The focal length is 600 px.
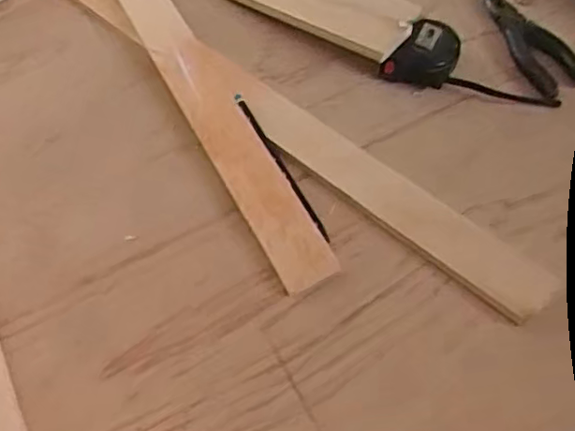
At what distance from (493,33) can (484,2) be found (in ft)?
0.123

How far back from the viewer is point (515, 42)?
23.65 inches

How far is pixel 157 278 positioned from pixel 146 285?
0.034ft

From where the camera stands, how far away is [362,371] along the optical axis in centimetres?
45.7

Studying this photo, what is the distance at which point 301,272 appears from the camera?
1.610 ft

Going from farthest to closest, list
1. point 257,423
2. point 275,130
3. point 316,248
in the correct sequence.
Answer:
point 275,130 → point 316,248 → point 257,423

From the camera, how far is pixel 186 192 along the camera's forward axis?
541mm

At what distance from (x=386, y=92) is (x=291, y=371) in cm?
28.4

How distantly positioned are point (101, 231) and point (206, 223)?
0.300 ft

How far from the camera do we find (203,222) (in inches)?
20.72

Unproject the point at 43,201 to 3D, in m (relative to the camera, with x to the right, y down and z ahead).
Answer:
(-0.219, -0.012, 0.542)

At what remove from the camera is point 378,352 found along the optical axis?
46.3cm

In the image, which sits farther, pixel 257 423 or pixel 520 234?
pixel 520 234

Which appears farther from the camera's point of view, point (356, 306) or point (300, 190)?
point (300, 190)

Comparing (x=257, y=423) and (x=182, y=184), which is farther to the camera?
(x=182, y=184)

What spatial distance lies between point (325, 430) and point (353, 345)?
66 mm

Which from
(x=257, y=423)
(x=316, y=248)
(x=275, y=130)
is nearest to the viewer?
(x=257, y=423)

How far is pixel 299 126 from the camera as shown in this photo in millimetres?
551

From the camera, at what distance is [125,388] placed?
454 mm

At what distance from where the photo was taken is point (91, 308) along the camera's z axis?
0.490 m

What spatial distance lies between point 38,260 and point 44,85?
200mm

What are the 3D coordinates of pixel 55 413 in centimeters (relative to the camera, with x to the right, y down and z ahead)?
(-17.3, 14.8, 44.9)

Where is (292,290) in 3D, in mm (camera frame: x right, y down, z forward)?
(4, 61, 487)
